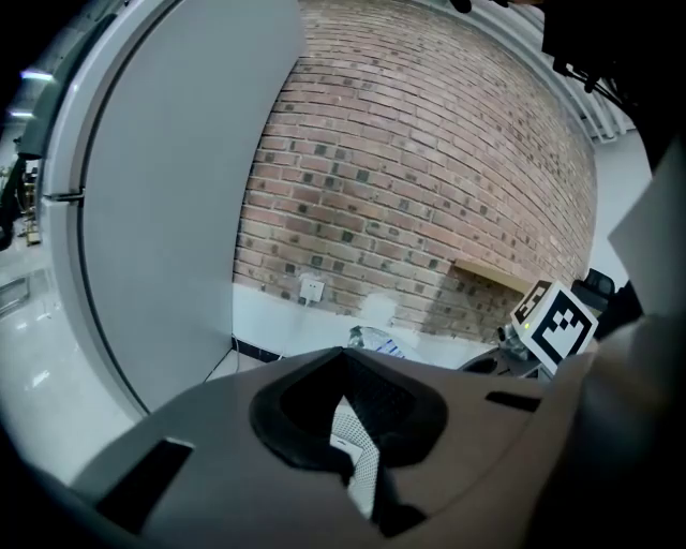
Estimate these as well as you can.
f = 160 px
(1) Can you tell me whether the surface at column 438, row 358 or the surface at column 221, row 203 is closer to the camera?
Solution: The surface at column 221, row 203.
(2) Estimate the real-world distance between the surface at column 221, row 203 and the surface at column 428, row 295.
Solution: ~33.3 in.
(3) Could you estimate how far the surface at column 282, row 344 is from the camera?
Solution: ~26.6 in.
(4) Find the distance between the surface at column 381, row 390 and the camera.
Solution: ~2.6 in.
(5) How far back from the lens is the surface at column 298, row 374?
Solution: ~2.6 in.
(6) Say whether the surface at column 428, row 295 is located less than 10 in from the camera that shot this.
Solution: No.
